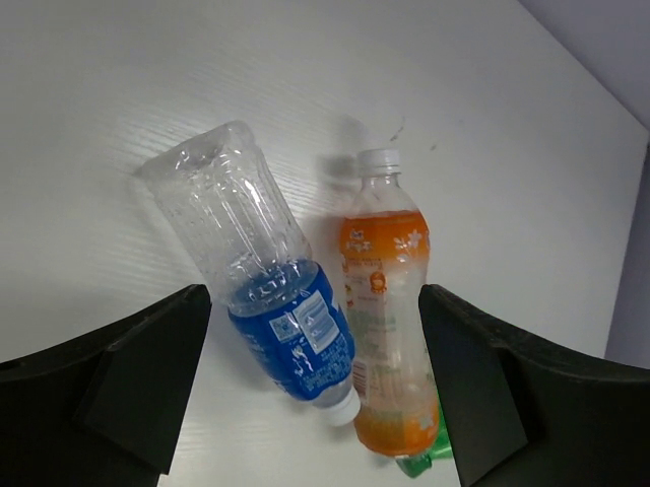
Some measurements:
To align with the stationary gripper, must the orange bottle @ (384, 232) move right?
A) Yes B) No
B
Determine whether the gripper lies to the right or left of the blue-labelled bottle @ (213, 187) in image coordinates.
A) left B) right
B
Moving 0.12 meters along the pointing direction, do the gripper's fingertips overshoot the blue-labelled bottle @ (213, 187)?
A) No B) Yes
B
